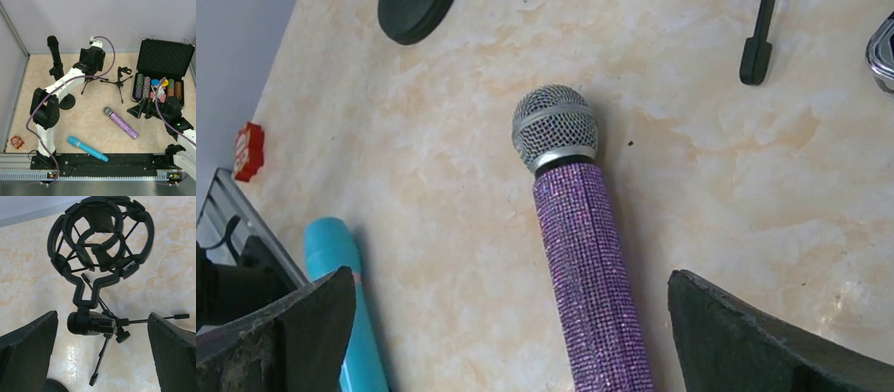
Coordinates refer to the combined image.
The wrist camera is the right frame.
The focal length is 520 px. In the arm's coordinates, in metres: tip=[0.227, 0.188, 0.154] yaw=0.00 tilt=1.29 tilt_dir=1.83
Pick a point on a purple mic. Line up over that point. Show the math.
Purple mic: pixel (598, 301)
Where the gripper would land: (706, 322)
Offset right in the picture ≈ -0.040 m
Offset up in the picture ≈ 0.009 m
Picture right, in the arm's axes = (cos(yaw), sin(yaw)) = (cos(0.00), sin(0.00)) = (1.000, 0.000)
Picture up, in the arm's axes = (-sin(yaw), cos(yaw)) = (0.000, 1.000)
Move = offset right × picture right + offset up × picture up = -0.040 × (1.000, 0.000) + 0.009 × (0.000, 1.000) = (-0.040, 0.009) m
Target = tip + move = (0.227, 0.188) + (-0.040, 0.009) = (0.187, 0.197) m
Length of the move = √((-0.040)² + 0.009²) = 0.041 m
Lined up already (within 0.02 m)? 0.041 ≥ 0.02, so no
